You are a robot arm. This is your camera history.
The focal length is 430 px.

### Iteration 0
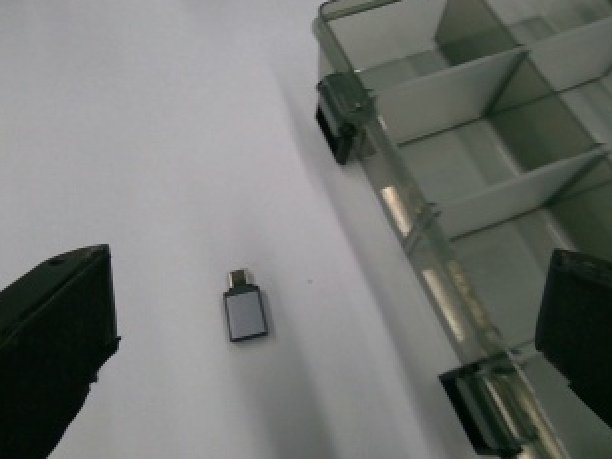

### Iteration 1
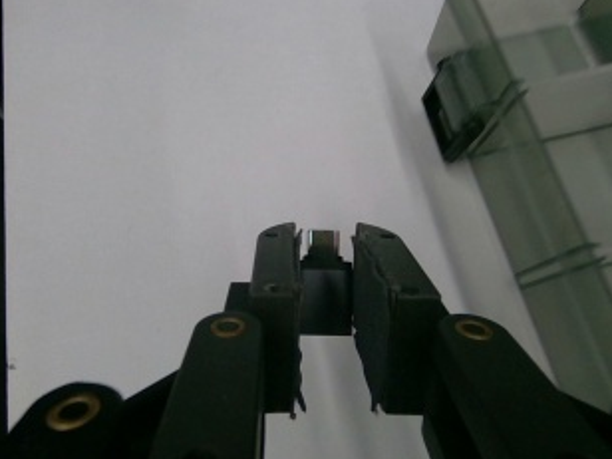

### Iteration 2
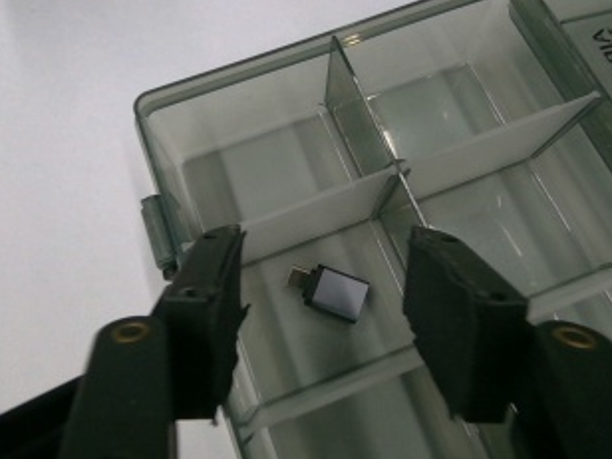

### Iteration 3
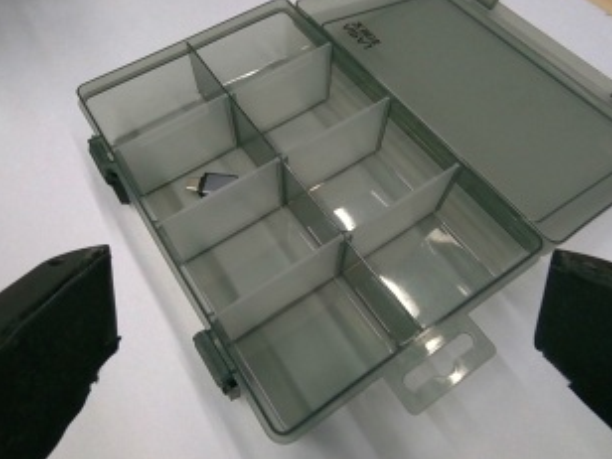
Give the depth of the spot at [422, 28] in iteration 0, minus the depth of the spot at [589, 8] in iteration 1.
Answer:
3.5 cm.
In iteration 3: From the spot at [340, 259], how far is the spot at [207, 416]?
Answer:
9.0 cm.
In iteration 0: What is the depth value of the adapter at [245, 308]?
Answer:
16.2 cm.
